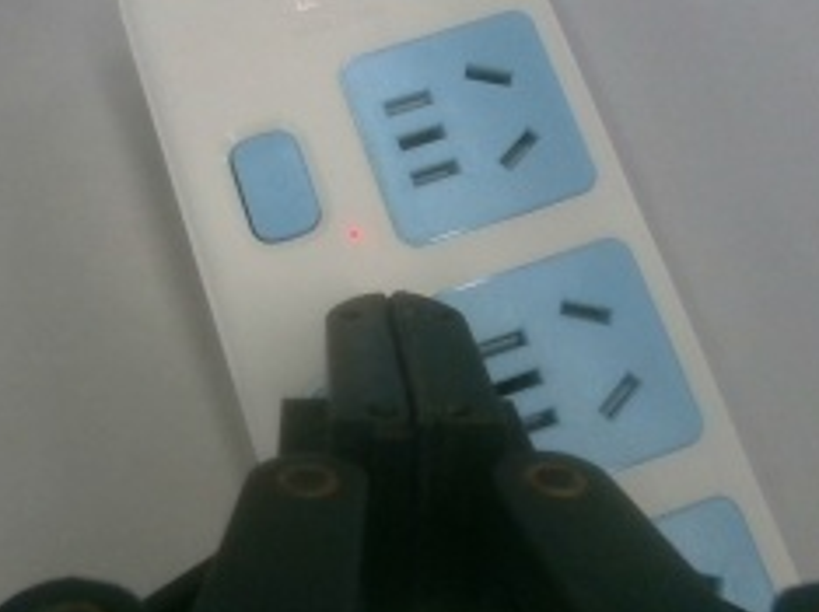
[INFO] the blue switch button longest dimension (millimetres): 19
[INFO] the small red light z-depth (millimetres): 120
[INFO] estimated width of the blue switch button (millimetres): 12
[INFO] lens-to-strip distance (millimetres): 125
